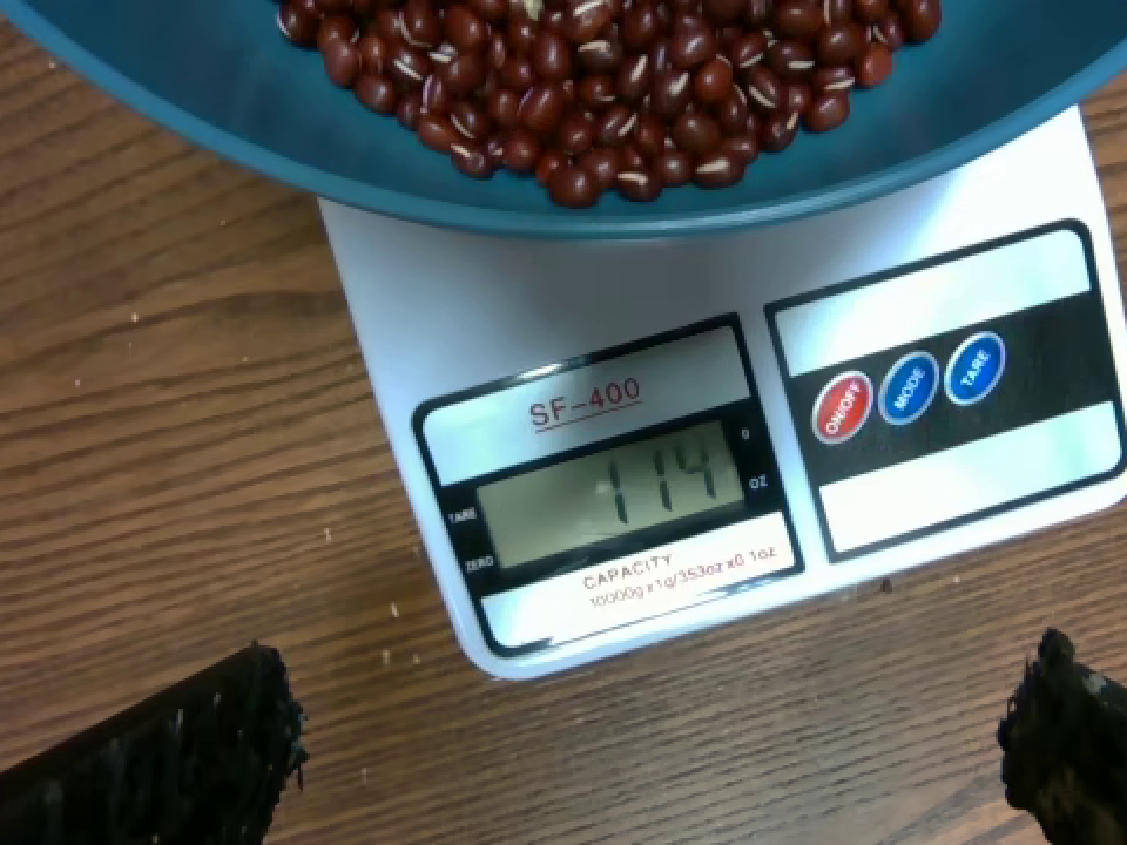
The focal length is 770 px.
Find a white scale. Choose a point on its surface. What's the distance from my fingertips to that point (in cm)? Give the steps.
Where the fingertips would meet: pixel (662, 694), depth: about 9.5 cm
White scale: pixel (721, 423), depth: about 15.6 cm
Ahead = object depth - fingertip depth = 15.6 - 9.5 = 6.1 cm
Right of the fingertips: about 1.1 cm
Down from the fingertips: about -3.4 cm
Straight-line distance = sqrt(ahead^2 + right^2 + down^2) = sqrt(6.1^2 + 1.1^2 + (-3.4)^2) = 7.1 cm
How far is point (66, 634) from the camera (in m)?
0.170
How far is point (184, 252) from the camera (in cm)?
17.0
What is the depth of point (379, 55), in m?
0.122
